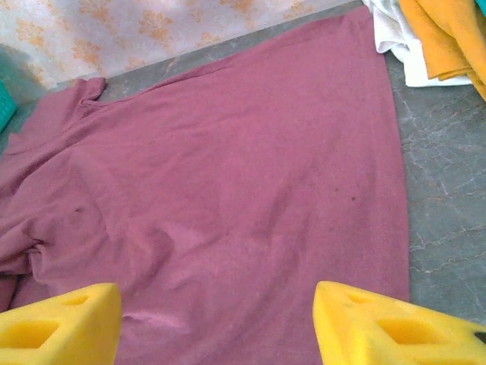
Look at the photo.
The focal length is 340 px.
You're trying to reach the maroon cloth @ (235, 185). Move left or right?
right
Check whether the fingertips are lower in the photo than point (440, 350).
no
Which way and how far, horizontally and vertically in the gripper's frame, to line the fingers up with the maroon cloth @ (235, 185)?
0.018 m right, 0.078 m down
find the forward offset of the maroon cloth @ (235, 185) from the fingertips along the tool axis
about 0.211 m
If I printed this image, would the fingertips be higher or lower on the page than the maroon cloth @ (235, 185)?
lower
